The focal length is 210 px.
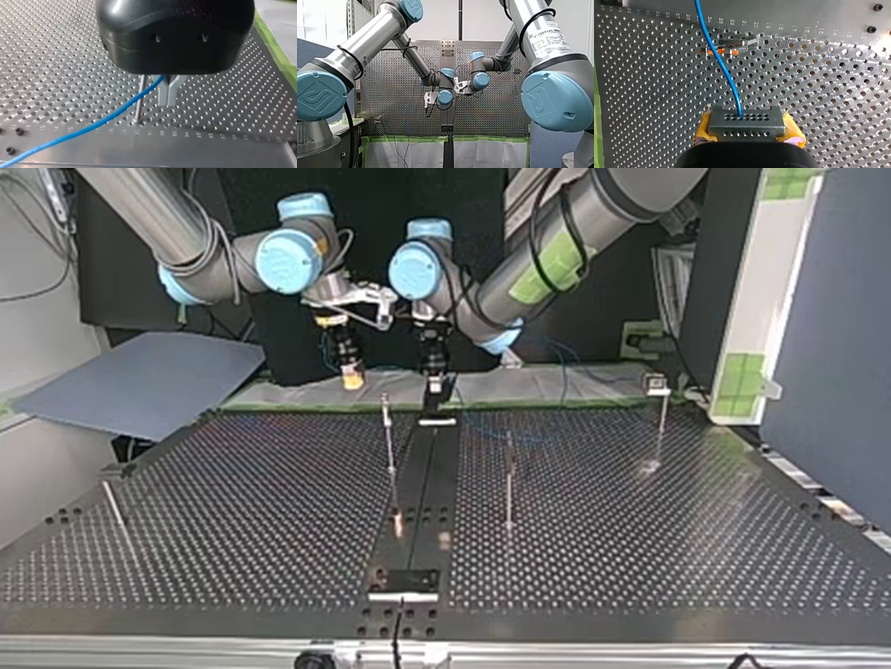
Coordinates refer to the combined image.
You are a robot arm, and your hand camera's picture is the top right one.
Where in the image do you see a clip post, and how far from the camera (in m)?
[734,42], 0.235 m

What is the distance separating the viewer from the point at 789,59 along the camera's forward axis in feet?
1.124

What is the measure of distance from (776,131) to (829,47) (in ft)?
0.829

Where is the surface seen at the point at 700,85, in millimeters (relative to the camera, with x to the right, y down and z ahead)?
(-80, -8, 396)

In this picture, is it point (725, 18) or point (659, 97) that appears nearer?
point (725, 18)

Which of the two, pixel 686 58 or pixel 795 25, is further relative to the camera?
pixel 686 58

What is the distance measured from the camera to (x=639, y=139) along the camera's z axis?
474 mm

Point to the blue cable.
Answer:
(722, 66)

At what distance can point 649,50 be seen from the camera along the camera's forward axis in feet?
1.323

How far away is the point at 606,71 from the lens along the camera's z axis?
443 millimetres

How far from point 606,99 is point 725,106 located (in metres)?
0.277

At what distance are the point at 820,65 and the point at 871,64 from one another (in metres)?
0.071

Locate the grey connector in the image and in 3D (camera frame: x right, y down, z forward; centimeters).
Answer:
[746,123], at (0.2, 1.8, 11.5)

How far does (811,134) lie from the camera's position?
0.369 metres

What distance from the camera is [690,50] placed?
1.249ft

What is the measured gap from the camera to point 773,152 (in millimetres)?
79

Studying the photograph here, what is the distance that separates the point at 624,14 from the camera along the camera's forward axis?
39.4cm

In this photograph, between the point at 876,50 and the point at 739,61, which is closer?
the point at 876,50

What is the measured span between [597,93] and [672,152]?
21.0cm

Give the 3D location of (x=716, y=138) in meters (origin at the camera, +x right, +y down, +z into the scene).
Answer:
(-0.015, 0.027, 0.116)
